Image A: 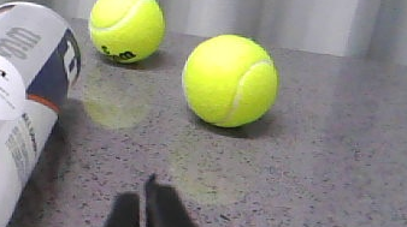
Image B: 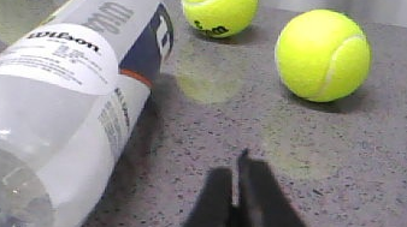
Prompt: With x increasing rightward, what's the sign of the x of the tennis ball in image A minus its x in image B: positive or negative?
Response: negative

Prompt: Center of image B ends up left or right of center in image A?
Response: left

